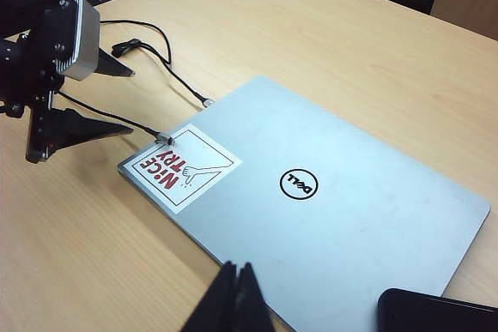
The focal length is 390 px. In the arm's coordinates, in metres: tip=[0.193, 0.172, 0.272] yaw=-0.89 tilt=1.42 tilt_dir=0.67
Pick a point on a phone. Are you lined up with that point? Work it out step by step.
Phone: pixel (460, 312)
Where the gripper would land if lowered vertically: below the image
Error right in the image ~ 0.170 m
Error up in the image ~ 0.098 m
Image right, in the arm's axes = (cos(yaw), sin(yaw)) = (cos(-0.89), sin(-0.89)) = (0.629, -0.777)
Image up, in the arm's axes = (-sin(yaw), cos(yaw)) = (0.777, 0.629)
Move = error right * image right + error up * image up = 0.170 * (0.629, -0.777) + 0.098 * (0.777, 0.629) = (0.183, -0.070) m
Goal = tip + move = (0.193, 0.172) + (0.183, -0.070) = (0.376, 0.102) m
Distance to move = sqrt(0.183**2 + (-0.070)**2) = 0.196 m
Lined up (within 0.02 m)? 0.196 >= 0.02, so no
